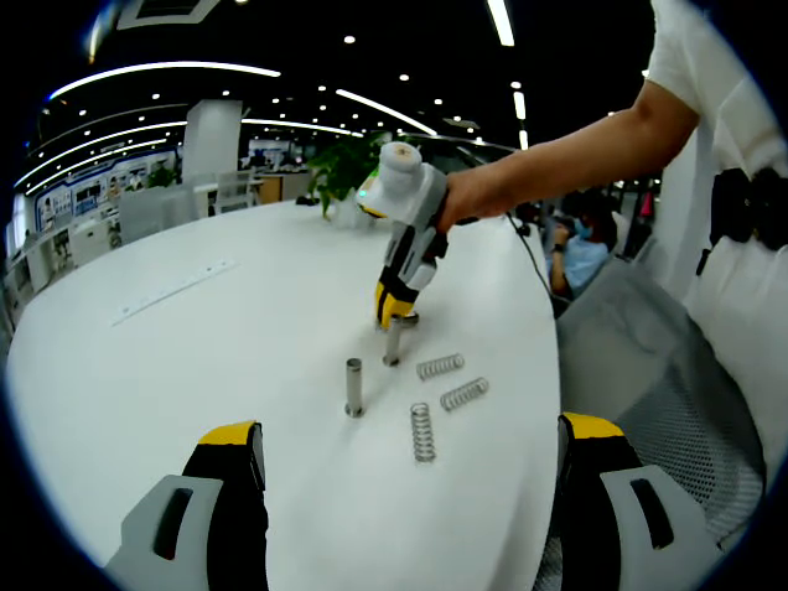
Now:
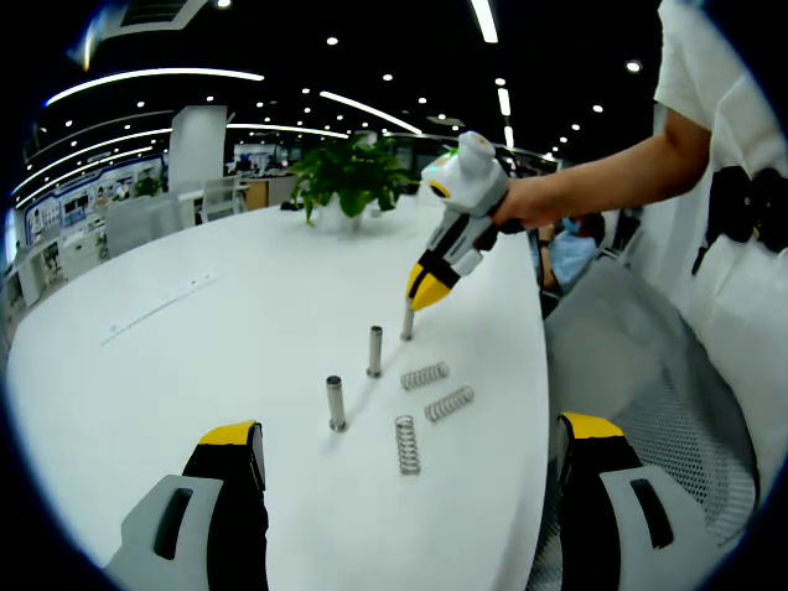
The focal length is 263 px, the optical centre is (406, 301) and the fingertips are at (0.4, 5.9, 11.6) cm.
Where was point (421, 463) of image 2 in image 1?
[436, 451]
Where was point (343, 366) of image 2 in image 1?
[360, 352]
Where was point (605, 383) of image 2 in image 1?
[615, 382]
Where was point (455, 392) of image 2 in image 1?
[470, 382]
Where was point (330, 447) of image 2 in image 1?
[345, 434]
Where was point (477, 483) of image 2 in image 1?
[489, 473]
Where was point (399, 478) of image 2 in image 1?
[413, 466]
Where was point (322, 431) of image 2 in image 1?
[338, 417]
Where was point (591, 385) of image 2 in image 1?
[602, 384]
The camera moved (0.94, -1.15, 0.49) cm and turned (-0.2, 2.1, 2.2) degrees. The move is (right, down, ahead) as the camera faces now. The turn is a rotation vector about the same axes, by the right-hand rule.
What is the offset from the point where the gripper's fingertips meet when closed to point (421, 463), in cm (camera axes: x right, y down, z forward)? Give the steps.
Same point in image 1: (436, 451)
Lens distortion: too large to triangulate
Estimated depth ≈ 18.6 cm
Right of the camera ≈ 1.2 cm
Down from the camera ≈ 13.3 cm
From the fingertips = (right, down, depth) - fingertips = (1.2, 13.3, 18.6) - (0.4, 5.9, 11.6) = (0.8, 7.4, 7.0) cm
Between the fingers? no
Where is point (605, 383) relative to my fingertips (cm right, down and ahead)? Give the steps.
Same point in image 1: (615, 382)
Lens distortion: too large to triangulate
Estimated depth ≈ 23.6 cm
Right of the camera ≈ 23.8 cm
Down from the camera ≈ 9.8 cm
From the fingertips = (right, down, depth) - fingertips = (23.8, 9.8, 23.6) - (0.4, 5.9, 11.6) = (23.4, 3.9, 12.0) cm
Between the fingers? no
